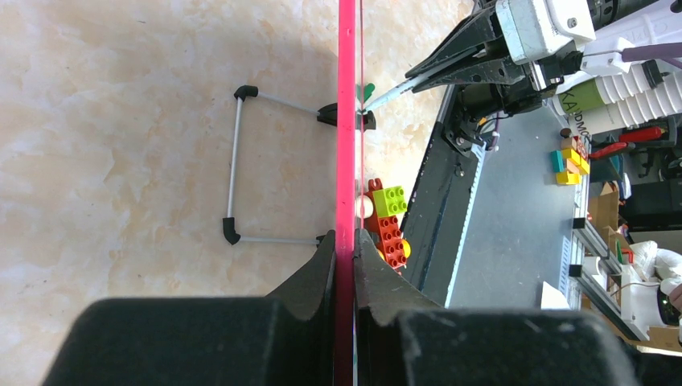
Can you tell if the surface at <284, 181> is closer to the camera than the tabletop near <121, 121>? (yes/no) No
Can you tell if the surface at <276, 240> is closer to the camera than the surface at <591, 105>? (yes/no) Yes
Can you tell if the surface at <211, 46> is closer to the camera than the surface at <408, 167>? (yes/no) Yes
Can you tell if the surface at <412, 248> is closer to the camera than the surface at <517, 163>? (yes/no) Yes
